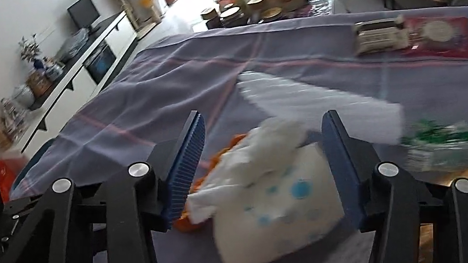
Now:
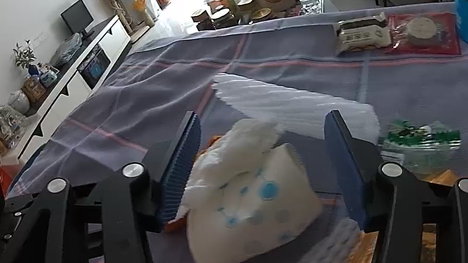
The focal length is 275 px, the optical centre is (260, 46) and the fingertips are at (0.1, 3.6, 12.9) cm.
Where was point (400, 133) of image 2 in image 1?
[427, 133]
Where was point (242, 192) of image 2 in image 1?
[270, 191]
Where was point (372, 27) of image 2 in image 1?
[391, 29]
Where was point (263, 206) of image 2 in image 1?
[296, 205]
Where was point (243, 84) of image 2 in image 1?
[271, 83]
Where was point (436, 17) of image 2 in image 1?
[453, 20]
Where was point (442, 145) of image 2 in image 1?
[467, 144]
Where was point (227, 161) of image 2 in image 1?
[256, 160]
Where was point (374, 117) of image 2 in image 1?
[400, 117]
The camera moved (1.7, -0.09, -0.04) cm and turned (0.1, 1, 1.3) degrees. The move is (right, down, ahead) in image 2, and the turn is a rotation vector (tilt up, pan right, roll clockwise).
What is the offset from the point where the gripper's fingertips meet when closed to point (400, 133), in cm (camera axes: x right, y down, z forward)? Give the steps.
Match in image 1: (427, 133)
Lens distortion: too large to triangulate
Estimated depth ≈ 13.2 cm
Right of the camera ≈ 7.7 cm
Down from the camera ≈ 4.8 cm
From the fingertips = (right, down, depth) − fingertips = (7.7, 4.8, 13.2) − (0.1, 3.6, 12.9) = (7.6, 1.2, 0.3) cm
Would the fingertips close on that exact spot? no
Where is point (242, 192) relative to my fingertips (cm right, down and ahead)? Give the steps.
Match in image 1: (270, 191)
Lens distortion: too large to triangulate
Estimated depth ≈ 14.6 cm
Right of the camera ≈ -1.1 cm
Down from the camera ≈ 8.6 cm
From the fingertips = (right, down, depth) − fingertips = (-1.1, 8.6, 14.6) − (0.1, 3.6, 12.9) = (-1.2, 5.0, 1.7) cm
Would the fingertips close on that exact spot? no
